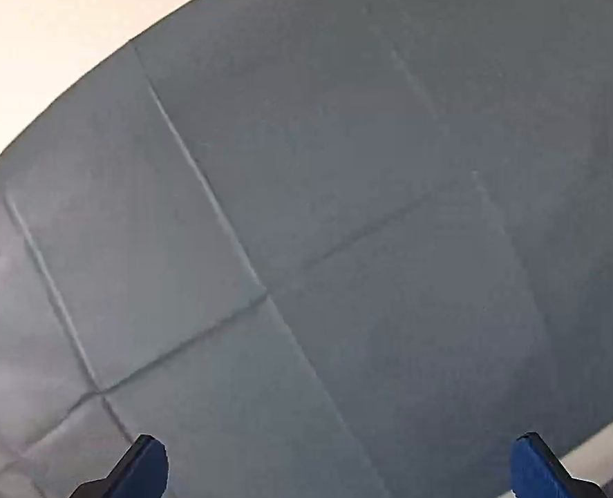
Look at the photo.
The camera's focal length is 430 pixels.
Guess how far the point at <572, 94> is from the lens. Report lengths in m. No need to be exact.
Roughly 0.35 m.
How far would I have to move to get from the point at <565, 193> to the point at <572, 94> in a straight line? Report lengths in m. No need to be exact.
Around 0.11 m.
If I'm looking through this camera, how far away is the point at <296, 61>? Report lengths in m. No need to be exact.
Somewhere near 0.37 m.
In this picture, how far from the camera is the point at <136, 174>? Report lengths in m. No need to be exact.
It's 0.38 m away.
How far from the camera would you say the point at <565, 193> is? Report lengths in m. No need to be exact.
It's about 0.35 m away.
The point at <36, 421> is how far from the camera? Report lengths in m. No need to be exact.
Looks like 0.39 m.
